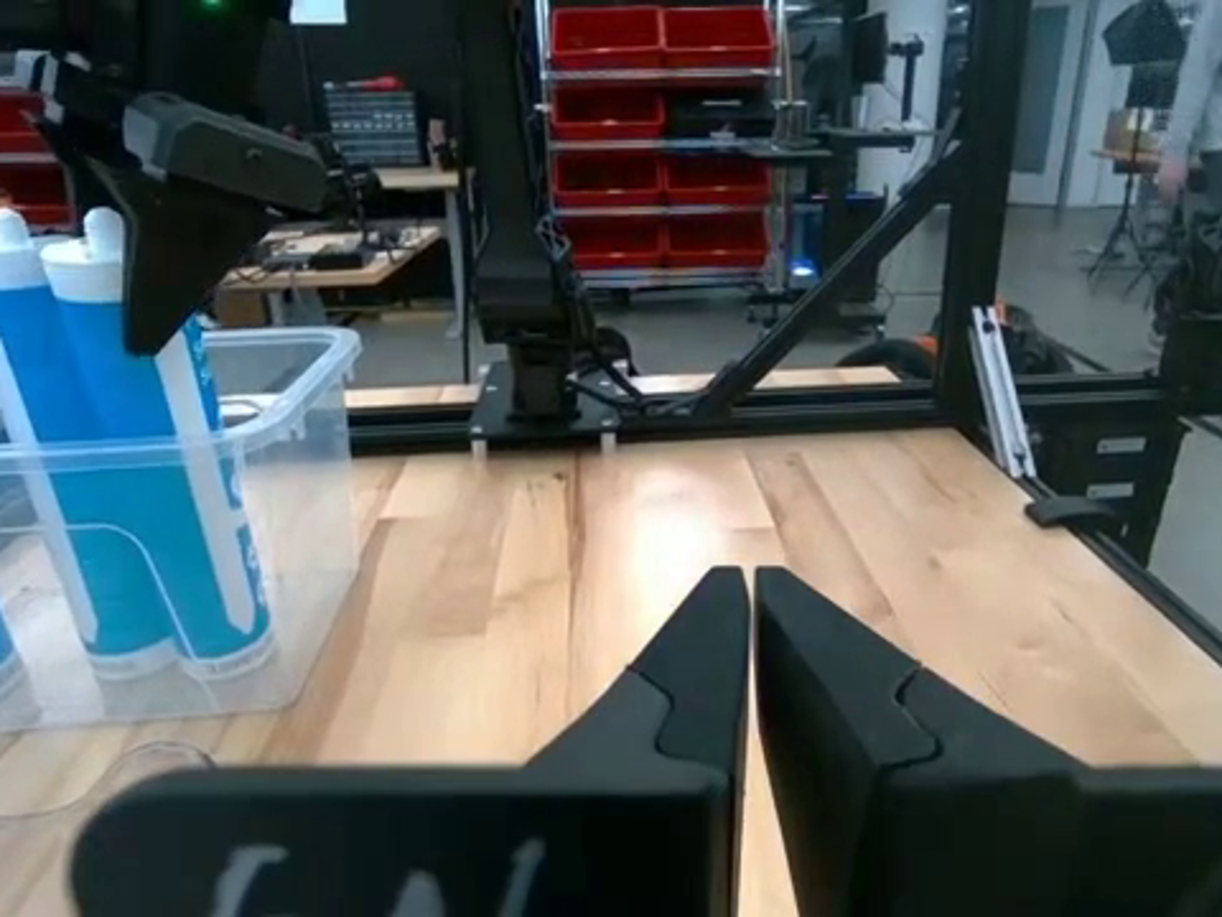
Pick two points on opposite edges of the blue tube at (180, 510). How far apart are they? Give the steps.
Actual size: about 21.1 cm
Endpoints: (97, 209), (226, 675)
Size in the image = sqrt((226 - 97)^2 + (675 - 209)^2) = 484 px
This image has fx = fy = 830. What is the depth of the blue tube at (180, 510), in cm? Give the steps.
Distance = focal length * actual size / size in the image = 830 * 21.1 / 484 = 36.2 cm
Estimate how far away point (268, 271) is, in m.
1.85
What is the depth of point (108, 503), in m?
0.34
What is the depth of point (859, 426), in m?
0.74
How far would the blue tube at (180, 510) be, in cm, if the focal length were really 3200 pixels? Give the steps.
Distance = focal length * actual size / size in the image = 3200 * 21.1 / 484 = 139.5 cm
